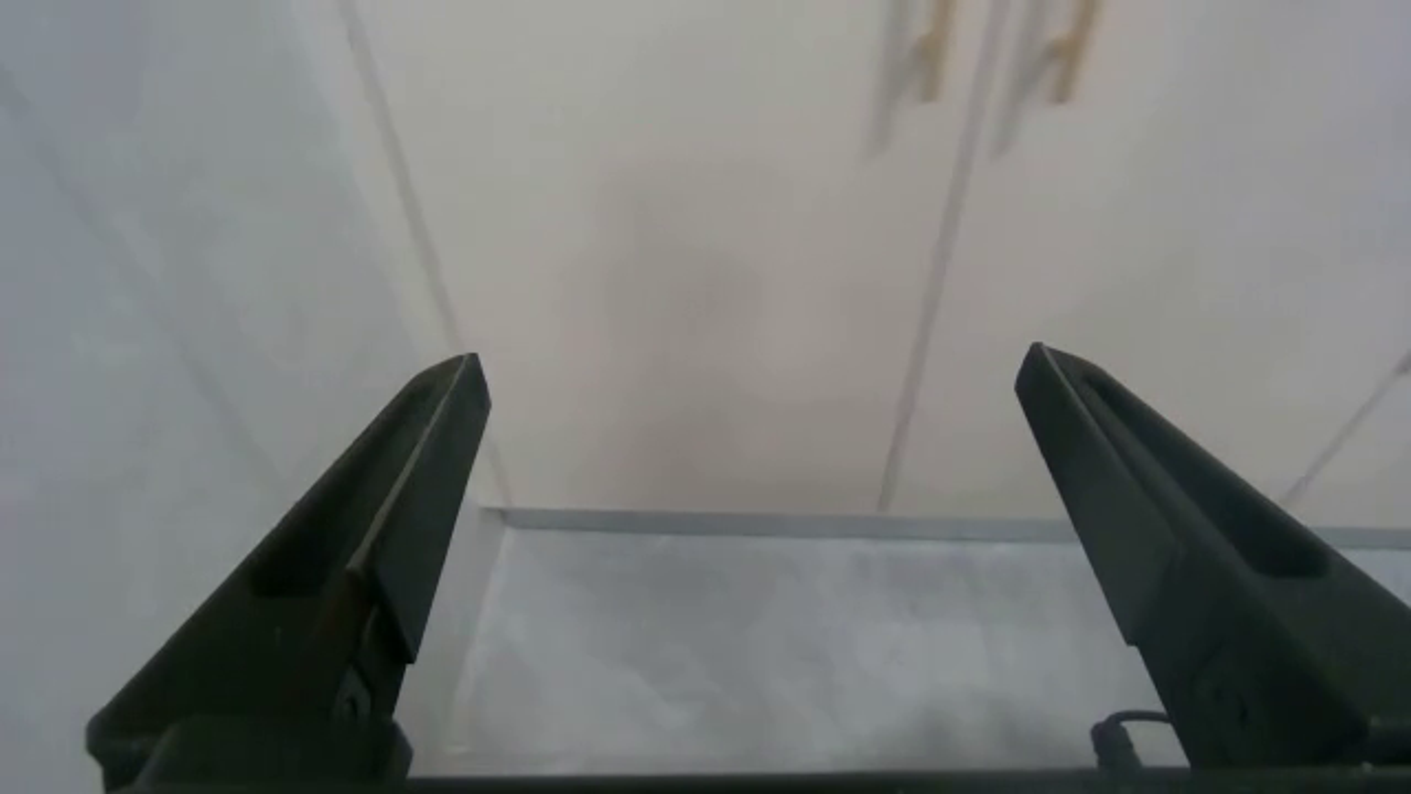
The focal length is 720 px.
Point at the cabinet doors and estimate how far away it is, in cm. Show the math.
Position in the image: (728, 243)
Edges: (442, 255), (929, 255)
Size in the image = 929 - 442 = 487 px
Physical size ~ 36.5 cm
Depth = focal length * physical size / size in the image = 720 * 36.5 / 487 = 54.0 cm
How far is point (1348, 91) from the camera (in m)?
0.45
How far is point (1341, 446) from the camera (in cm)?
67.7
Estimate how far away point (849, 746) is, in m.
0.70
